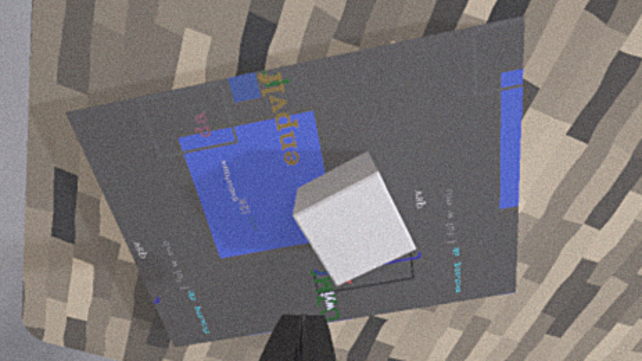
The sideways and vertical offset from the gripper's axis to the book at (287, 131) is 0.3 inches to the left and 2.6 inches up.
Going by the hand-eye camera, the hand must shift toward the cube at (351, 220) up.
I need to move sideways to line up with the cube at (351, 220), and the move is 0.7 inches to the right.
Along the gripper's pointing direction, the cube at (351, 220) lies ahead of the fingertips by 0.6 inches.
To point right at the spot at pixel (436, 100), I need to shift 2.1 inches to the right and 3.1 inches up.
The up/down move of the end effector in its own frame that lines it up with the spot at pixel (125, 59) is 3.7 inches up.
